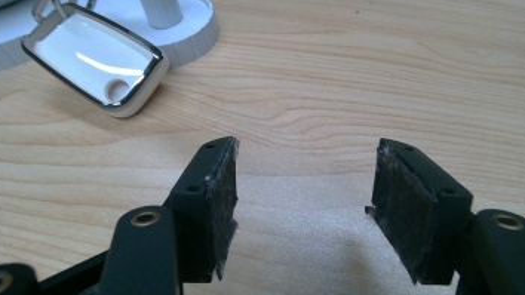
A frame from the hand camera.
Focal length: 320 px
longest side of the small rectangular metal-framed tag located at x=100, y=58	68 mm.
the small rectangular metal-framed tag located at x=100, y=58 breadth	38 mm.
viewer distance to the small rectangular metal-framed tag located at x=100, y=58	158 mm.
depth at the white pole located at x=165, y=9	180 mm.
